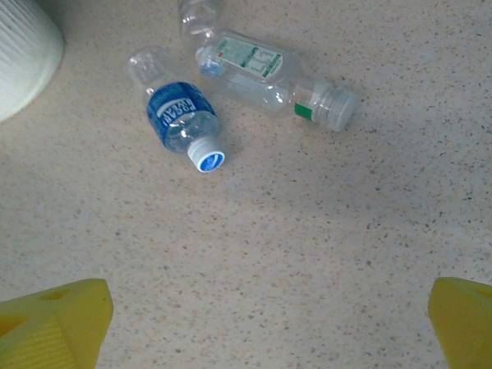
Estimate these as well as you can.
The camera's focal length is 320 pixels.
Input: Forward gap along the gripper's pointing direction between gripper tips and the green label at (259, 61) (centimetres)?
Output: 25.8 cm
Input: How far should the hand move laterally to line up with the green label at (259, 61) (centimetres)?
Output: 0.7 cm left
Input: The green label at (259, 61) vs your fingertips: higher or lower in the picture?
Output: higher
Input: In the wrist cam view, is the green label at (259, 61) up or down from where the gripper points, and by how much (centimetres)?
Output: 3.4 cm up
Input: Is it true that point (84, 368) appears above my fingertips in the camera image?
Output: no
